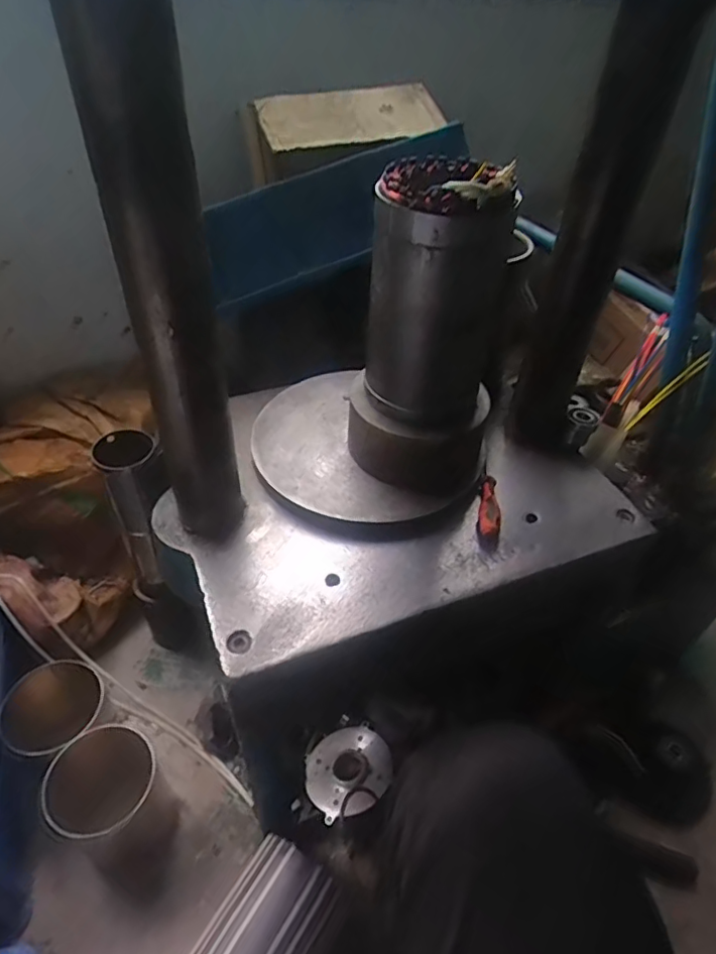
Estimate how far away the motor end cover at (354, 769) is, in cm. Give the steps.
Endpoints: (349, 726), (348, 818)
Physical span ~ 12.5 cm
Span in the image = sqrt((349 - 348)**2 + (818 - 726)**2) = 92 px
Focal length ~ 580 px
Distance from the camera = focal length * physical span / span in the image = 580 * 12.5 / 92 = 78.8 cm
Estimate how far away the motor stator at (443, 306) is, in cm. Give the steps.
Endpoints: (451, 158), (410, 492)
Physical span ~ 31.6 cm
Span in the image = sqrt((451 - 410)**2 + (492 - 158)**2) = 337 px
Distance from the camera = focal length * physical span / span in the image = 580 * 31.6 / 337 = 54.4 cm
